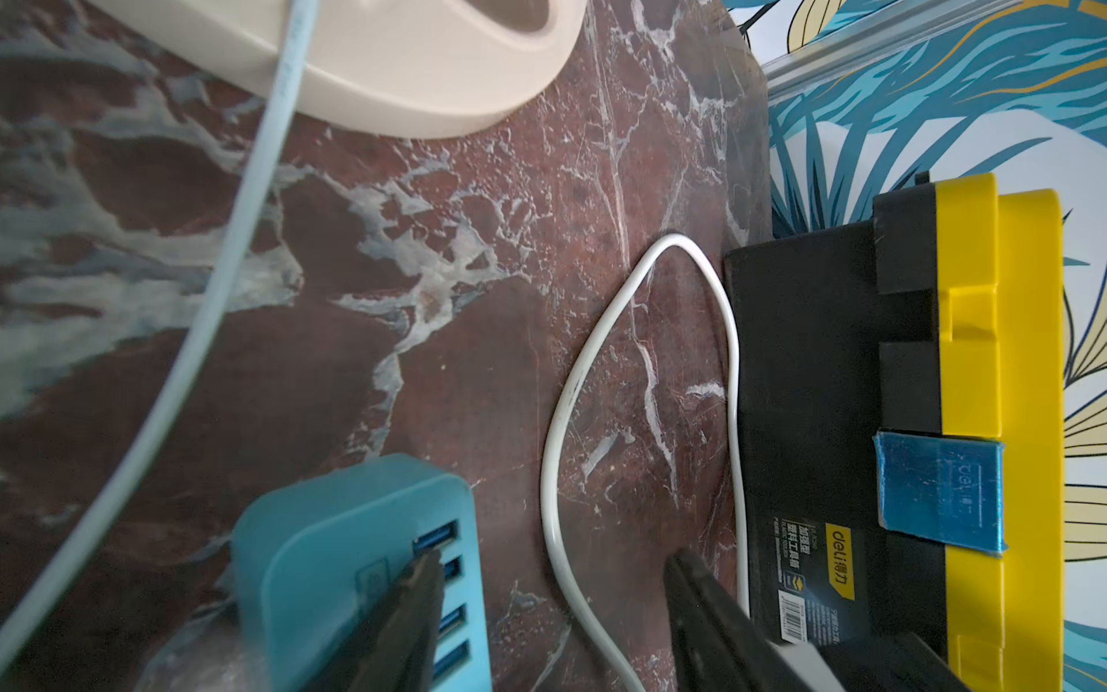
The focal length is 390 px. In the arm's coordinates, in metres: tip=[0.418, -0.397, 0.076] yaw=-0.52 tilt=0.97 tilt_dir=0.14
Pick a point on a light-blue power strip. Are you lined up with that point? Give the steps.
Light-blue power strip: at (324, 541)
Going straight down, the gripper lands at: (430, 511)
Offset right in the image ≈ -0.044 m
Offset up in the image ≈ 0.012 m (measured in the arm's xy plane; from this camera angle, the point appears below the landing spot)
Image right, in the arm's axes = (cos(yaw), sin(yaw)) = (cos(-0.52), sin(-0.52)) = (0.868, -0.497)
Image up, in the arm's axes = (-sin(yaw), cos(yaw)) = (0.497, 0.868)
Move = offset right × image right + offset up × image up = -0.044 × (0.868, -0.497) + 0.012 × (0.497, 0.868) = (-0.032, 0.032) m
Goal = tip + move = (0.418, -0.397) + (-0.032, 0.032) = (0.386, -0.365) m
Distance to move = √((-0.032)² + 0.032²) = 0.045 m
Lined up (within 0.02 m)? 0.045 ≥ 0.02, so no
